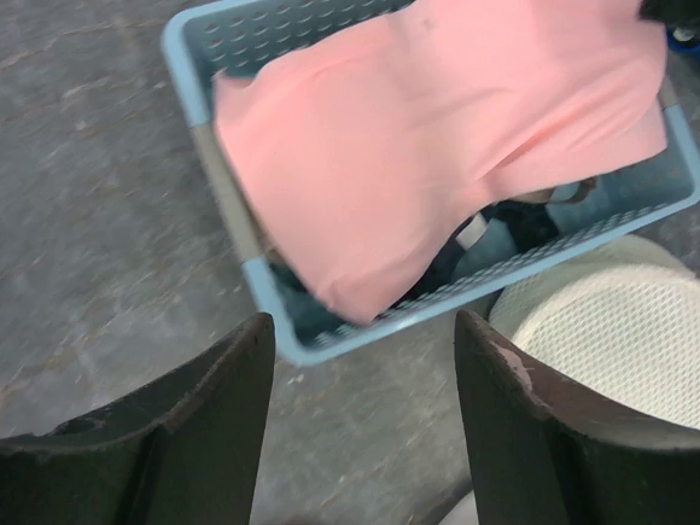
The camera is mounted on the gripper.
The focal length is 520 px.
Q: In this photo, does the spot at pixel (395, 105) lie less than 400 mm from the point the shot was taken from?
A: Yes.
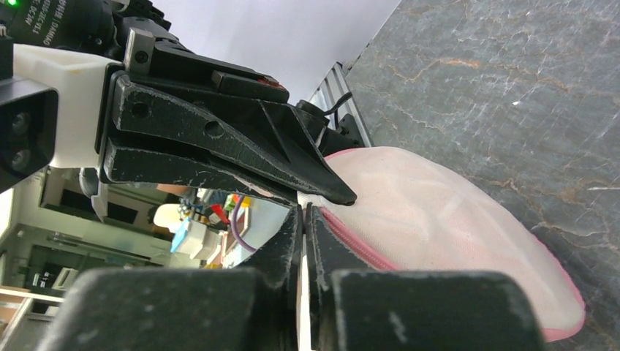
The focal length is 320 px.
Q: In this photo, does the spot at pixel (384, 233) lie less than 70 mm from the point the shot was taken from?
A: No.
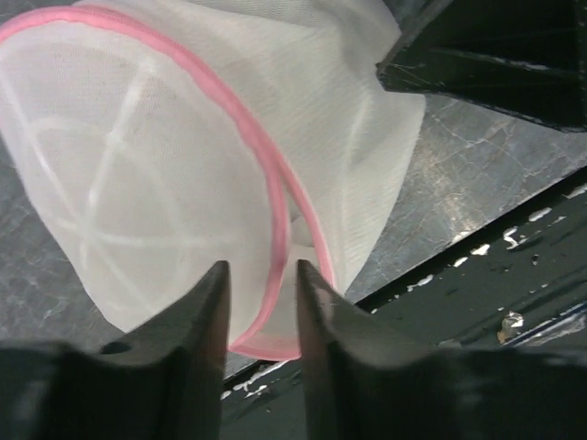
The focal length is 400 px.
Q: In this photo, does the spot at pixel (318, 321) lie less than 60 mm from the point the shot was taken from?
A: No.
